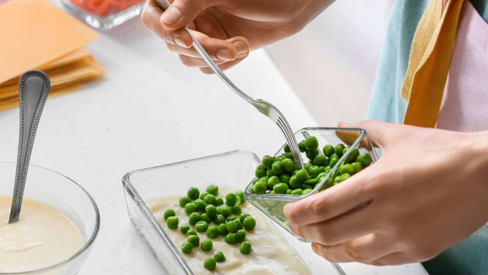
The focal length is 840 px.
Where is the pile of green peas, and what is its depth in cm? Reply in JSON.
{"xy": [312, 172], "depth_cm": 71.9}
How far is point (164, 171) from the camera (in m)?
0.856
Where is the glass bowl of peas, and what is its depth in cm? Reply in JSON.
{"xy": [316, 173], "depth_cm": 71.6}
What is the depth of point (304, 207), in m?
0.639
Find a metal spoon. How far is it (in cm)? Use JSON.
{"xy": [27, 129], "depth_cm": 69.4}
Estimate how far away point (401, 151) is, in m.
0.664
